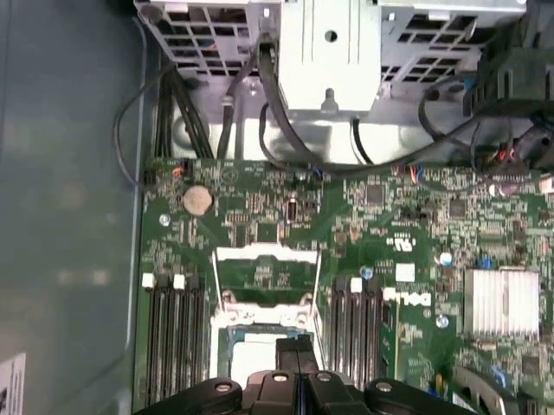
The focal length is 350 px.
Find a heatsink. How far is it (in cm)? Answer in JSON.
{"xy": [499, 303], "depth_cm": 22.6}
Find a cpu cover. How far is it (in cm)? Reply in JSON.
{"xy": [265, 254], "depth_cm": 23.8}
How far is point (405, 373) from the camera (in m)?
0.23
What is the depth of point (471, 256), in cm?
23.7
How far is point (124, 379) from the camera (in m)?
0.23
